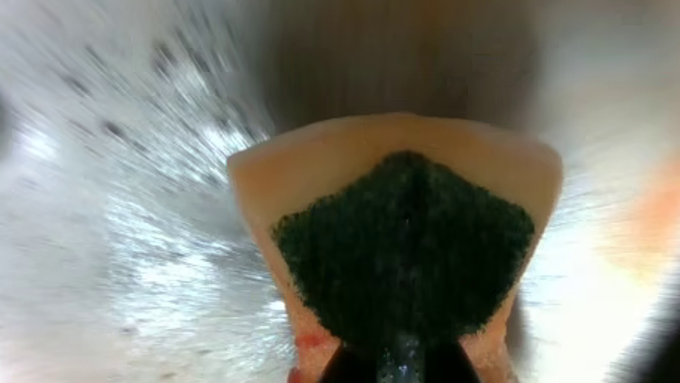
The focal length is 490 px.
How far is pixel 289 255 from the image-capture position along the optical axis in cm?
8.5

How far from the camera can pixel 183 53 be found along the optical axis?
0.101 metres

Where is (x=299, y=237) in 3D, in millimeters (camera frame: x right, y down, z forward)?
(-7, 8, 85)

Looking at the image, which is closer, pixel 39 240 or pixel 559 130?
pixel 559 130

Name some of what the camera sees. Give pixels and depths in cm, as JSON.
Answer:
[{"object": "green sponge", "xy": [407, 258], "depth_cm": 8.2}]

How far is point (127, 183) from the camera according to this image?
4.50 inches

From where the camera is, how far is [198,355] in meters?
0.132

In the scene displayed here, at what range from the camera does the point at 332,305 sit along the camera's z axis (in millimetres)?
84

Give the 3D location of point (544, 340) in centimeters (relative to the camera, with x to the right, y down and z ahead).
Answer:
(5.2, 3.8, 12.0)

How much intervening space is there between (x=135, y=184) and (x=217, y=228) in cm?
2.0

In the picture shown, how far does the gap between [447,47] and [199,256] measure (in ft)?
0.245

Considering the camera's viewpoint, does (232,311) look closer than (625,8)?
No

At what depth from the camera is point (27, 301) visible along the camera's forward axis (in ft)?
0.426

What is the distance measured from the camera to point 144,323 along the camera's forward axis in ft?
0.425

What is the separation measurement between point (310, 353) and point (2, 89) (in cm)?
8.4

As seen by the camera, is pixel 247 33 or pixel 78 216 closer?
pixel 247 33

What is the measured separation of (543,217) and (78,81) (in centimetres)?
9.7

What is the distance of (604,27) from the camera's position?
0.090m
